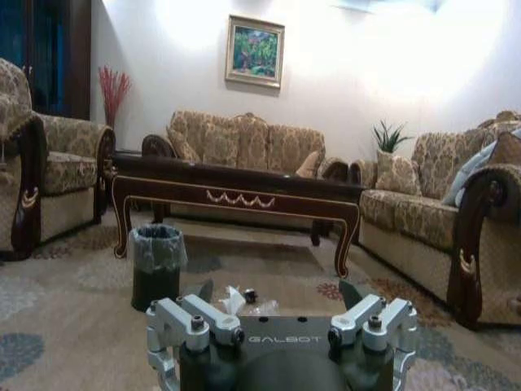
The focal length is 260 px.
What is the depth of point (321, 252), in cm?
232.4
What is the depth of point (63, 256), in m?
1.605
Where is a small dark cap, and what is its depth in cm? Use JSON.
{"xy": [250, 296], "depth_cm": 135.0}
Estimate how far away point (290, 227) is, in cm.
290.8
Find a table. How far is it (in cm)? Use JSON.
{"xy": [236, 191], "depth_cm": 172.8}
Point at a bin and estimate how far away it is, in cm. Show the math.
Position in the image: (156, 265)
Edge pixels: (133, 267), (184, 267)
Size in the image = 184 - 133 = 51 px
Real size ≈ 22.3 cm
Distance = focal length · real size / size in the image = 260 · 22.3 / 51 = 113.7 cm
